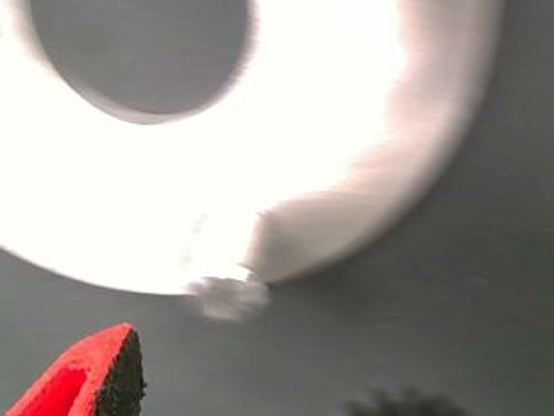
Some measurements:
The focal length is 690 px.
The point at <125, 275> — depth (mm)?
165
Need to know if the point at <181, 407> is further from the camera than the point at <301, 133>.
Yep
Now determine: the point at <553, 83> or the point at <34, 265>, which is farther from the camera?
point at <34, 265>
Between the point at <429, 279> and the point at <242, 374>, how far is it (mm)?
56
